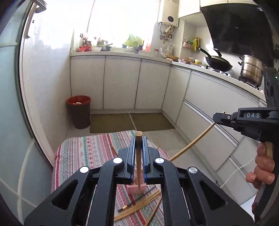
1. Measure the straight-line distance from the bin @ 79,114 to the cabinets @ 122,83.
A) 381 mm
B) 593 mm
C) 924 mm
B)
2. How far off is the table @ 84,153 from whoever took this picture?
A) 497 mm
B) 944 mm
A)
3. Which one is deeper in the image, the surface at 161,94 or the surface at 211,141?
A) the surface at 211,141
B) the surface at 161,94
B)
4. If I drew a straight line from the table @ 84,153 to the surface at 211,141, how long would it be?
A) 932 mm
B) 1325 mm
A)
5. Let me check the distance from the utensil basket @ 135,189 to the surface at 161,94.
A) 650 mm
B) 1283 mm
B)
6. Would you say the wok @ 218,64 or the cabinets @ 122,83 is farther from the camera?
A) the cabinets
B) the wok
A)
